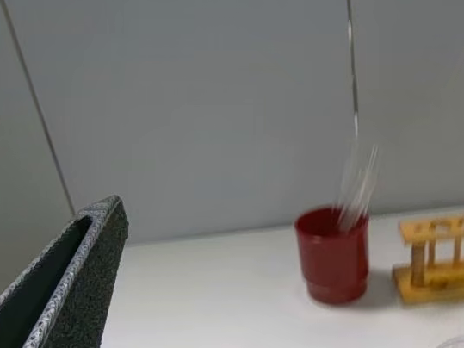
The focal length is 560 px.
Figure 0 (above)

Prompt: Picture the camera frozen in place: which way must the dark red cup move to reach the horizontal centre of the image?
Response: left

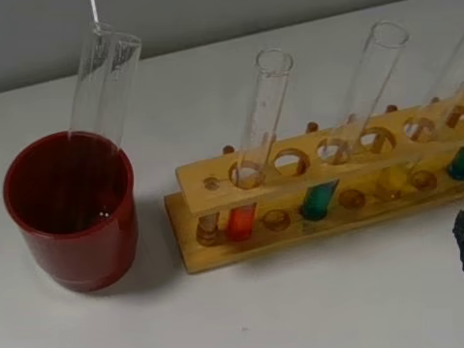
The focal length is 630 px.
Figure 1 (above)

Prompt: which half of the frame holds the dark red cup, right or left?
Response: left

